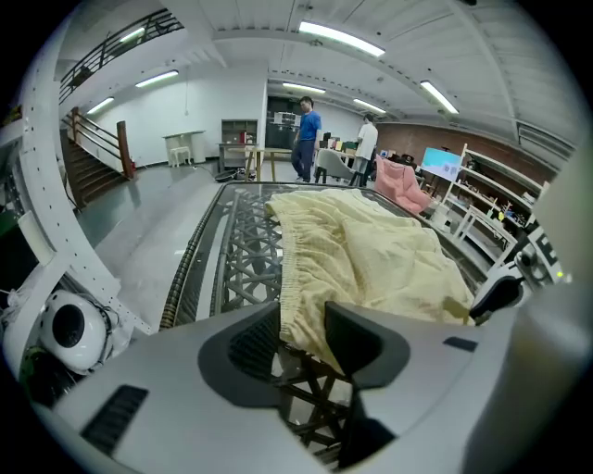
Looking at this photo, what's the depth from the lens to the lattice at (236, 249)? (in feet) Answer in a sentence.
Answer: I'd say 0.7 feet.
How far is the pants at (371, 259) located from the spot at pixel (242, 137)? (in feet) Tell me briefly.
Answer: 12.9 feet or so.
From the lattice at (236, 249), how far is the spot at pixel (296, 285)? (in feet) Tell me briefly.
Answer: About 0.4 feet apart.
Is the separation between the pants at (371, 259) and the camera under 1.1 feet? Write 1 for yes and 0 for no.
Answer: 1
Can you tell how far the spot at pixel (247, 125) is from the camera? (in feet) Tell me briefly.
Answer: About 9.0 feet.
